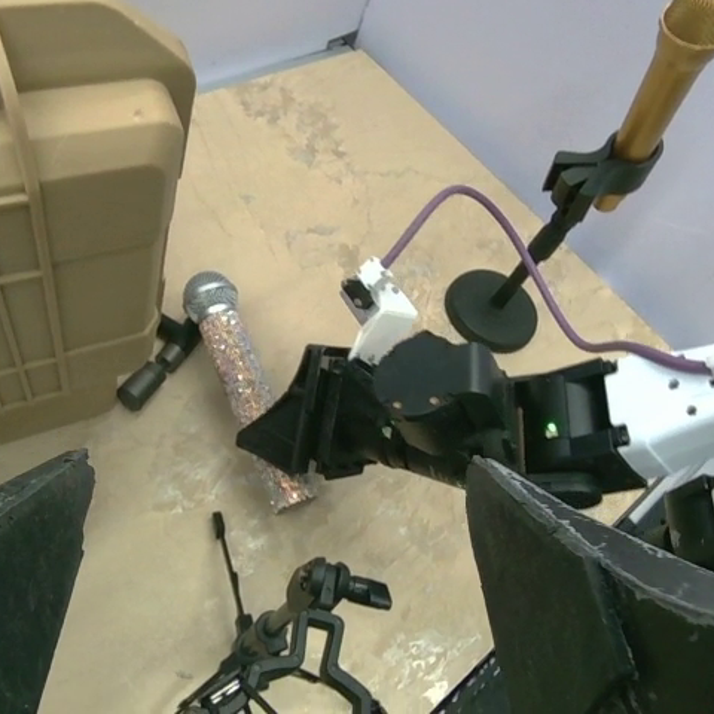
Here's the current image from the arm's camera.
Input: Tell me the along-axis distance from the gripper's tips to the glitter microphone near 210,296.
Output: 350 millimetres.
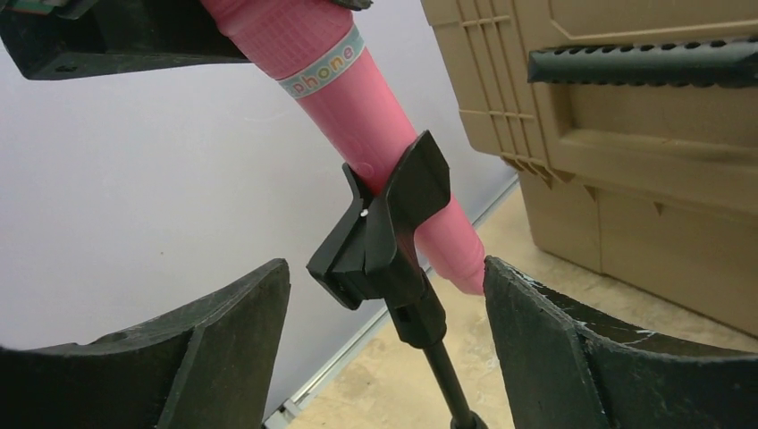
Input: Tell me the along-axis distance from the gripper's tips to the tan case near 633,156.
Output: 142 millimetres.
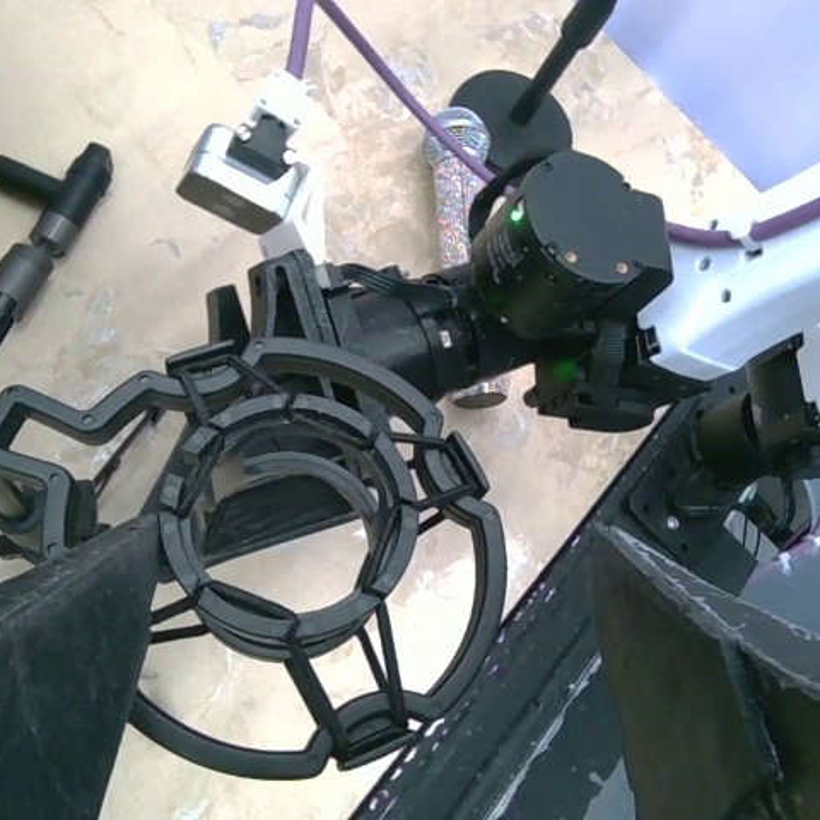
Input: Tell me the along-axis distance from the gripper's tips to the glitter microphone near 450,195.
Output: 400 millimetres.
